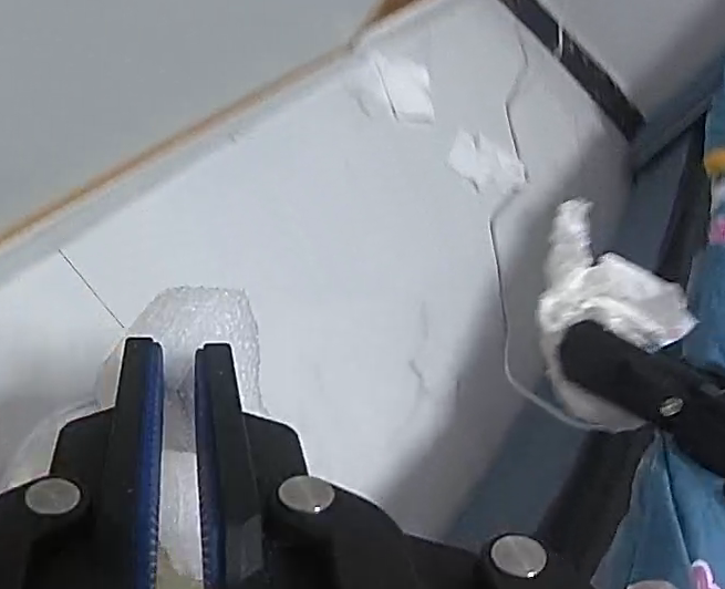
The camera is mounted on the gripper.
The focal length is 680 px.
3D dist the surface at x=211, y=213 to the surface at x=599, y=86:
43.1 in
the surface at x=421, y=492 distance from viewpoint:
32.3 in
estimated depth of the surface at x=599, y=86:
59.4 in
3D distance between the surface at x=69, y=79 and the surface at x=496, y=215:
32.8 in
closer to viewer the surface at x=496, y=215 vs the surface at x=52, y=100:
the surface at x=52, y=100
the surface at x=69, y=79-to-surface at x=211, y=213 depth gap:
16.5 in
